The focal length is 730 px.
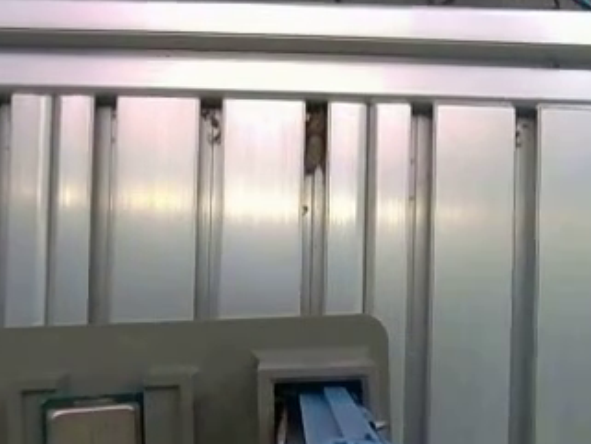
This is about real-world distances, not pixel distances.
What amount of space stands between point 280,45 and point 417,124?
0.199ft

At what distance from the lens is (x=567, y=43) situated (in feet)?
0.933

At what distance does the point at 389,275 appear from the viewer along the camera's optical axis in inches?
10.90

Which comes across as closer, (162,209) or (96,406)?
(96,406)

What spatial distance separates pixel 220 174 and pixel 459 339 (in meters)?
0.111

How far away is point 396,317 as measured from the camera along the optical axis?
10.83 inches

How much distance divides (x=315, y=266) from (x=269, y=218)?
2.5 centimetres

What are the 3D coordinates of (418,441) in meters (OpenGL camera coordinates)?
(0.047, -0.083, -0.271)

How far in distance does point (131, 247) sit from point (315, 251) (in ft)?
0.229

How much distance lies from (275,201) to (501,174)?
87 millimetres

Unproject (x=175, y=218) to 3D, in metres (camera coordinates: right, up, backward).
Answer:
(-0.045, 0.001, -0.277)

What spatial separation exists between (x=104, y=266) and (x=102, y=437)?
65 mm

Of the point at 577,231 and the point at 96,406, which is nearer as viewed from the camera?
the point at 96,406

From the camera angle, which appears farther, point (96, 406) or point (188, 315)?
point (188, 315)

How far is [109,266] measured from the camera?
276mm

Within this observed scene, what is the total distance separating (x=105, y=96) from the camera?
0.927 feet

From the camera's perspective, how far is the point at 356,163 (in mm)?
281

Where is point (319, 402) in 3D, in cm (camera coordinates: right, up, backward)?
(0.7, -5.1, -20.3)

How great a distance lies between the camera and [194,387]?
10.24 inches

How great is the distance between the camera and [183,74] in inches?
11.11

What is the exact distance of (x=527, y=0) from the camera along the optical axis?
116.9 centimetres
